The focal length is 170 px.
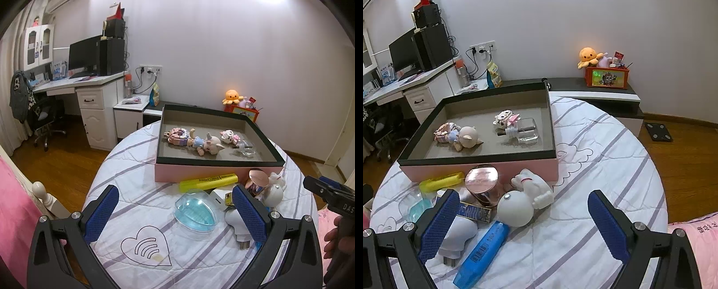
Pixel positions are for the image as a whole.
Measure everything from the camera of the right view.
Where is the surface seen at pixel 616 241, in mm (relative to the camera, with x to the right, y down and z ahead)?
(40, 49, 70)

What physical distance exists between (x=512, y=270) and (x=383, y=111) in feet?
6.731

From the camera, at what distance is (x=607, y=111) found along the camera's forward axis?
112.3 centimetres

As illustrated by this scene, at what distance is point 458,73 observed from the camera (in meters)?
1.277

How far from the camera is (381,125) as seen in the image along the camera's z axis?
3.847ft

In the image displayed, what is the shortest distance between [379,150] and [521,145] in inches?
94.05

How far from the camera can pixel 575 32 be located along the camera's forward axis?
3.550ft

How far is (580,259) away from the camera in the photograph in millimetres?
152

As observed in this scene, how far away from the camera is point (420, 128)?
29.2 centimetres

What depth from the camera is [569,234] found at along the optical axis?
0.583ft

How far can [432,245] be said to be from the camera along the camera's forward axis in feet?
0.201

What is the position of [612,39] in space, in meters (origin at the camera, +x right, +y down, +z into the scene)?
(0.601, -0.828, 1.068)

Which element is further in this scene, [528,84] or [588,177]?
[528,84]

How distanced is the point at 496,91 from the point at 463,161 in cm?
22.9

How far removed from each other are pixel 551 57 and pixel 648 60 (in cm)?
86.3

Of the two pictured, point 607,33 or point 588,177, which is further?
point 607,33

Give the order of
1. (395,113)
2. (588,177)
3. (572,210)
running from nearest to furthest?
(572,210) < (588,177) < (395,113)

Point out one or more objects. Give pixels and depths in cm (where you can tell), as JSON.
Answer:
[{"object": "rose-gold jar", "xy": [482, 182], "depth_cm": 19.2}, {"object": "scale", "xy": [658, 132], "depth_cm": 130.4}, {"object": "white plug adapter", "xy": [457, 237], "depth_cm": 14.9}, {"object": "blue highlighter", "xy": [482, 255], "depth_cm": 15.3}, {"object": "clear bottle", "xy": [525, 130]}, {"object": "red box", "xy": [606, 79], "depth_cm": 109.9}]
